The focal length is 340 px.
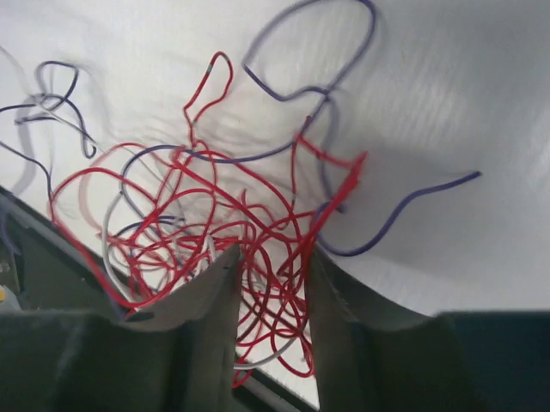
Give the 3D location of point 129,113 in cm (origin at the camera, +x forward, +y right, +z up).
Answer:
(19.4, -8.6, 5.7)

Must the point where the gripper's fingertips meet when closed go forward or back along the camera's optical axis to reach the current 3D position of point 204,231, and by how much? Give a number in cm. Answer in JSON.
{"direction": "forward", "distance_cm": 3.8}

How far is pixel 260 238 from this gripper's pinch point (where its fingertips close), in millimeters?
22

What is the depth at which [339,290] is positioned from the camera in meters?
0.091

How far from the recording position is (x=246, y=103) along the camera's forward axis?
15.2 centimetres

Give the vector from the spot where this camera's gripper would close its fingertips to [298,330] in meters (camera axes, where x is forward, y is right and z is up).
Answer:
(0.024, 0.013, -0.045)

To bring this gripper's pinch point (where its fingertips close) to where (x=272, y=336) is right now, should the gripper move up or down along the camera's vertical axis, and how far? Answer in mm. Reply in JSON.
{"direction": "down", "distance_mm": 52}

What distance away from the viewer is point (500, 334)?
0.032 meters

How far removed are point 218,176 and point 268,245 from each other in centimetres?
4.4

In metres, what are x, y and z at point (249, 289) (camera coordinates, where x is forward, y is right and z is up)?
(0.181, -0.014, -0.043)

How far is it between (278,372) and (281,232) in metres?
0.090

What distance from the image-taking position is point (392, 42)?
114 mm

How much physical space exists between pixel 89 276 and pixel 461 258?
27.8 cm

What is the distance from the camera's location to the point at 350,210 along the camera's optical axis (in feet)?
0.462

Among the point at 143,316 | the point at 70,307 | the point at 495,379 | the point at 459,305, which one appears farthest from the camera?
the point at 70,307

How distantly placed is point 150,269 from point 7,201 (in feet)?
0.682

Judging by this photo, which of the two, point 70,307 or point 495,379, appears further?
point 70,307

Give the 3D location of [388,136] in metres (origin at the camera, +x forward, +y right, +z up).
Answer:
(0.124, 0.042, 0.028)

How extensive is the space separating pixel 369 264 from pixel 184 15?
0.465ft

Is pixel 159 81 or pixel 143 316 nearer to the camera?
pixel 143 316

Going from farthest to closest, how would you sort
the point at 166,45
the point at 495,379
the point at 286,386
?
the point at 286,386 → the point at 166,45 → the point at 495,379

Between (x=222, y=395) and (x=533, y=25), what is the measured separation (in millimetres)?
131

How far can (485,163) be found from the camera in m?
0.111

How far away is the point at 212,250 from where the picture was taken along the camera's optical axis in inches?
7.09

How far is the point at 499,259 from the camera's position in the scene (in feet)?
0.383

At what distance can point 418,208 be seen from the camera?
126mm
